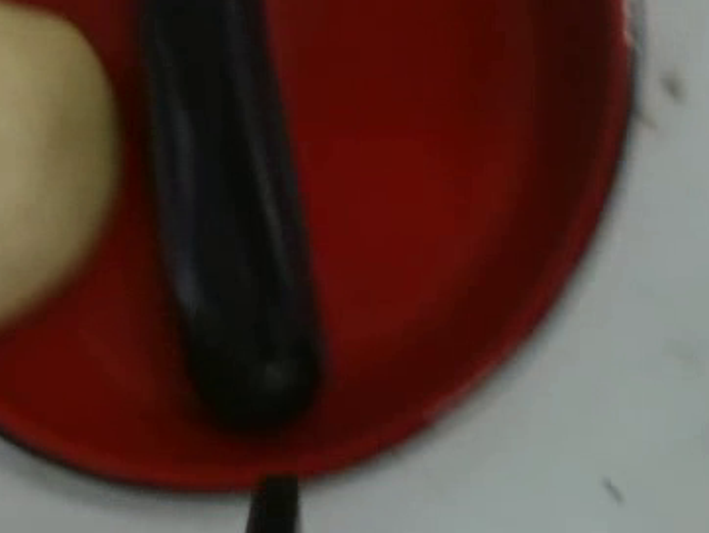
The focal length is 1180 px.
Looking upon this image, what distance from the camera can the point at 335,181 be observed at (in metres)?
0.351

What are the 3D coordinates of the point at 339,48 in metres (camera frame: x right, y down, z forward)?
(-0.004, -0.064, 0.350)

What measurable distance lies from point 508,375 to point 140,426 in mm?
109

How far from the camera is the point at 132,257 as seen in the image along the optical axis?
362 mm

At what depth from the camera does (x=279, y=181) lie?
0.327 metres

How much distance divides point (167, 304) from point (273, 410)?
0.053 metres

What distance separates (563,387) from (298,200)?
9.3 cm

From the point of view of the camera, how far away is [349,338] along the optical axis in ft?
1.144

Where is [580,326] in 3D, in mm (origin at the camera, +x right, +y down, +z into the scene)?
(65, 17, 338)

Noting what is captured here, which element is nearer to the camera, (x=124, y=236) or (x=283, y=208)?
(x=283, y=208)

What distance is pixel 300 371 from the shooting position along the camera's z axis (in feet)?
1.077

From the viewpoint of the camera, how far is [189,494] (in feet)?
1.176

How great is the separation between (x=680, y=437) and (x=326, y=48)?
15.2 cm

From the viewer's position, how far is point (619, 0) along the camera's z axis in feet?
1.031

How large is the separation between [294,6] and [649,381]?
0.491 ft

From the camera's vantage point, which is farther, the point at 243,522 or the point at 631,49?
the point at 243,522

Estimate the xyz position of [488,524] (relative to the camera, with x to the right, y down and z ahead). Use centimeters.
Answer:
(3.9, 7.5, 34.2)

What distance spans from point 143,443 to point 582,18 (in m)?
0.172

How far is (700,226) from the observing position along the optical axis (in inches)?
13.11

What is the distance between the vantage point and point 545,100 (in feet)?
1.108

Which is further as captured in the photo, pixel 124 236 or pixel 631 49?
pixel 124 236
